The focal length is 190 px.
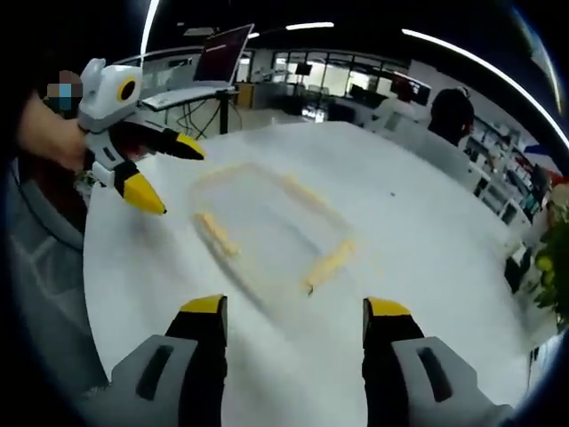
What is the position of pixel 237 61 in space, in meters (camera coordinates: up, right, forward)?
(0.480, -0.171, 0.419)

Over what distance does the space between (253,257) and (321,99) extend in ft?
16.908

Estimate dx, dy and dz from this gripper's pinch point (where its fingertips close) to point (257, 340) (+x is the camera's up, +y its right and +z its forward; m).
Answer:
(-0.062, -0.045, 0.022)

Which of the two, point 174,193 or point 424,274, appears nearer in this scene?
point 424,274

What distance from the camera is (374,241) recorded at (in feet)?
0.887

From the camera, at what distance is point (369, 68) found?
3706mm

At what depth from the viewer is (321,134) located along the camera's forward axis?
651mm

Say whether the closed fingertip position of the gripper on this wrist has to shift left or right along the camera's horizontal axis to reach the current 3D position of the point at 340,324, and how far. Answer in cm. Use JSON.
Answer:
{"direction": "right", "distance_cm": 3.8}

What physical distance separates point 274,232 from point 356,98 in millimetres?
5441

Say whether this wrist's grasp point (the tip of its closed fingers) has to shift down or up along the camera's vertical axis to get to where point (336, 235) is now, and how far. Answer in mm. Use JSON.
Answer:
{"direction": "up", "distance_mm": 28}

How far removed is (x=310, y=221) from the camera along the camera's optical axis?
0.936 ft

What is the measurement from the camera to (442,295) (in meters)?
0.200

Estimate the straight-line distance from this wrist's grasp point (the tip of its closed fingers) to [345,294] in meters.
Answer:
0.094

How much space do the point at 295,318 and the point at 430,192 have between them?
1.745 ft

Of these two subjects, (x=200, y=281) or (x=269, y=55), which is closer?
(x=200, y=281)

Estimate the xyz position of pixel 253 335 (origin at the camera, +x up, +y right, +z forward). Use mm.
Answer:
(-115, -37, 152)

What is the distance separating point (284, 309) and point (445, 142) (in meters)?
1.052

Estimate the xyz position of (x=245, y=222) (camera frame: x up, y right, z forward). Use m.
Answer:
(-0.009, -0.067, 0.262)

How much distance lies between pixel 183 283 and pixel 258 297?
8.8cm

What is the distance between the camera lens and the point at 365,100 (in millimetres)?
4136

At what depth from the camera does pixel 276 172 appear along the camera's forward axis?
38.3 centimetres

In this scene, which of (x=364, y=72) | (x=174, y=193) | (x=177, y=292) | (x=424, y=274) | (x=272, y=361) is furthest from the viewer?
(x=364, y=72)

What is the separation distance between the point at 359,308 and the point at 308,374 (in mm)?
95

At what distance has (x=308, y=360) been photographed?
0.139 m

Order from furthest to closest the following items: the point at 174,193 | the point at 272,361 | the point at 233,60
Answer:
the point at 233,60, the point at 174,193, the point at 272,361

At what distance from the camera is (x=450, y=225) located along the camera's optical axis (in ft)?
1.124
